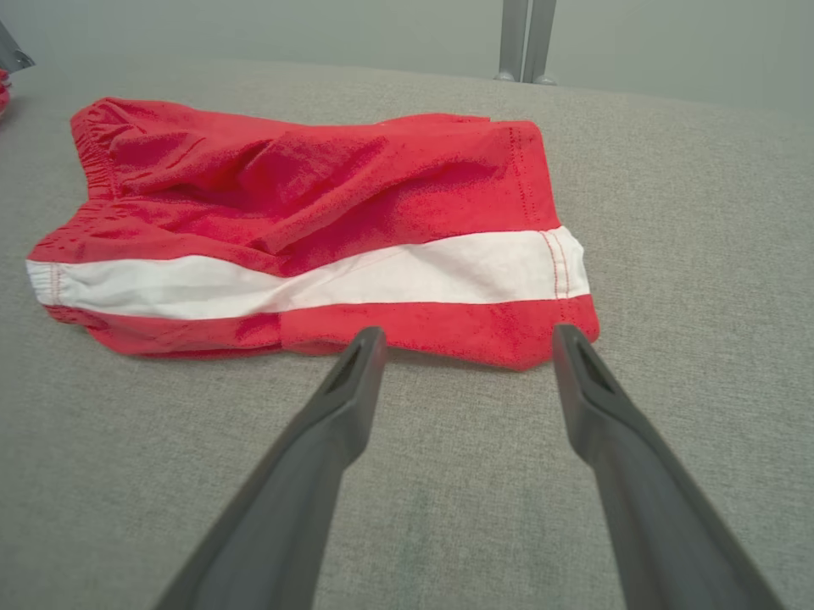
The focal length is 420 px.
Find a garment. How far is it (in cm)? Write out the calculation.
Location: (316, 195)
Edges: (63, 224), (584, 249)
Size in the image = sqrt((584 - 63)^2 + (249 - 224)^2) = 522 px
Real size: about 29.1 cm
Distance = focal length * real size / size in the image = 420 * 29.1 / 522 = 23.4 cm
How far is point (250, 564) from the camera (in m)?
0.055
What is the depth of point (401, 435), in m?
0.204
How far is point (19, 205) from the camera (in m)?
0.298
